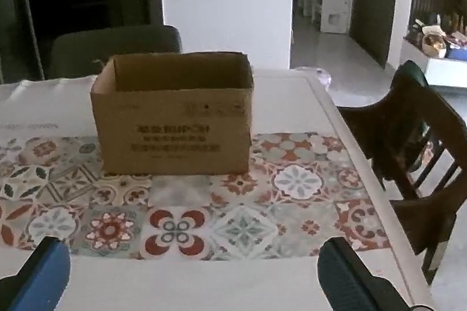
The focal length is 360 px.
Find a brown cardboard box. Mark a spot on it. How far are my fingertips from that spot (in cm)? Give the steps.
Where the fingertips would meet: pixel (197, 238), depth ~ 12.9 cm
Brown cardboard box: pixel (167, 113), depth ~ 49.8 cm
Forward = object depth - fingertip depth = 49.8 - 12.9 = 36.9 cm
Right of the fingertips ~ -3.9 cm
Down from the fingertips ~ -7.3 cm
Straight-line distance = sqrt(forward**2 + right**2 + down**2) = sqrt(36.9**2 + (-3.9)**2 + (-7.3)**2) = 37.8 cm
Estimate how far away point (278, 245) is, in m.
0.437
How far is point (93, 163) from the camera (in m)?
0.605
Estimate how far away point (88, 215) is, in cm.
49.9
